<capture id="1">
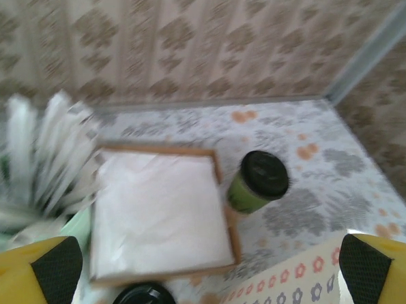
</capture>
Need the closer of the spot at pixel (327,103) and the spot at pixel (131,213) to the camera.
the spot at pixel (131,213)

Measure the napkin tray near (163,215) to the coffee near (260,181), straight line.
15.8 centimeters

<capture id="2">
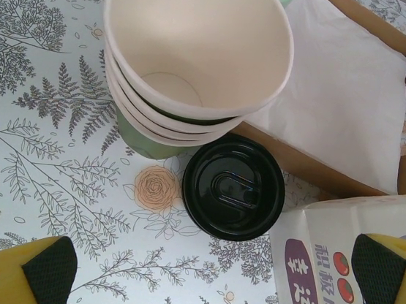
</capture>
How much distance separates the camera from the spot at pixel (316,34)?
30.4 centimeters

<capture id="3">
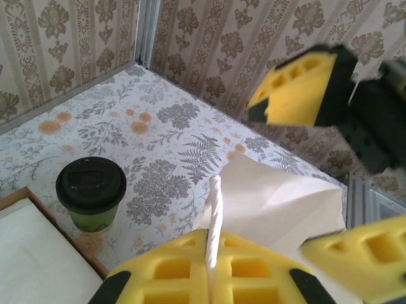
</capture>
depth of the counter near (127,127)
57.0 centimeters

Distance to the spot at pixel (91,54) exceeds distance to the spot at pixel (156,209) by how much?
15.4 centimeters

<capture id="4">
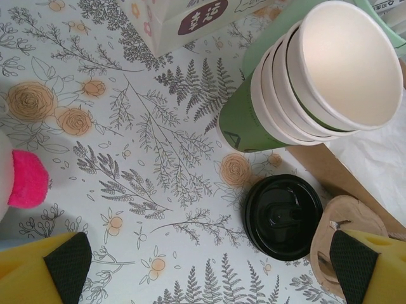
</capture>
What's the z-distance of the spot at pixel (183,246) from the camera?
25.1 centimeters

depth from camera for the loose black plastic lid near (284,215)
27.9 centimeters

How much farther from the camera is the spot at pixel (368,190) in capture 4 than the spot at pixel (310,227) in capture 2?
6.6 centimeters

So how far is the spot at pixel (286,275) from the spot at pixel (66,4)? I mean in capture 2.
32.6 centimeters

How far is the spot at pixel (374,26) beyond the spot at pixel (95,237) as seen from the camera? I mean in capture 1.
31.3 centimeters

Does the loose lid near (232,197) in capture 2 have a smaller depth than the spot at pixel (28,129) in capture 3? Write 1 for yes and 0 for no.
1

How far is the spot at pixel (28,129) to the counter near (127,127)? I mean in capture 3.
19.1 centimeters

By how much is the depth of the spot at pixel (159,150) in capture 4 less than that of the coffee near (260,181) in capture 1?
14.1 centimeters

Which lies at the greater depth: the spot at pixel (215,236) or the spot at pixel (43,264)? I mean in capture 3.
the spot at pixel (43,264)

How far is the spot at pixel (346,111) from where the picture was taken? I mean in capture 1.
83.7 centimeters

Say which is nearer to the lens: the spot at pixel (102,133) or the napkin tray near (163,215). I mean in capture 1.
the napkin tray near (163,215)

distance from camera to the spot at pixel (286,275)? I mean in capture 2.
25.6 centimeters

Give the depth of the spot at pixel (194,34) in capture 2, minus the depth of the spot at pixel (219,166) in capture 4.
-10.0 centimeters

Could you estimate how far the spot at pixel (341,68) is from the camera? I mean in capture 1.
77.7 centimeters

